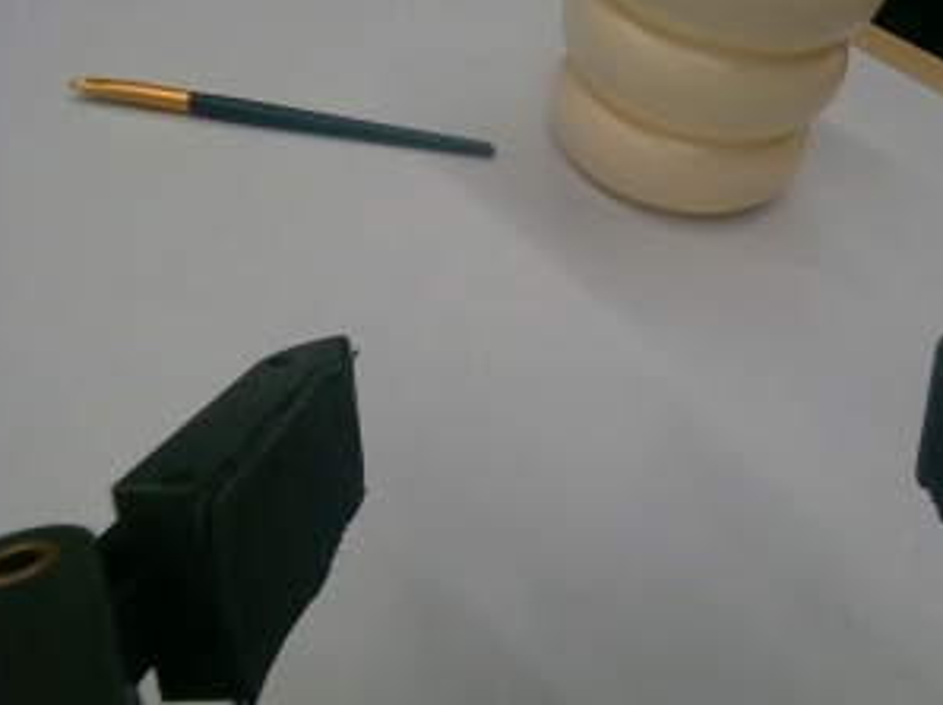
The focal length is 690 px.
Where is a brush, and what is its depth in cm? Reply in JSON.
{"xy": [289, 118], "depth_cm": 24.9}
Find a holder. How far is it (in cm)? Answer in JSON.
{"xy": [719, 74], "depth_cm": 21.2}
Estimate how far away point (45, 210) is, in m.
0.206
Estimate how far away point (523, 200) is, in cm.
25.0
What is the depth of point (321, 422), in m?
0.082
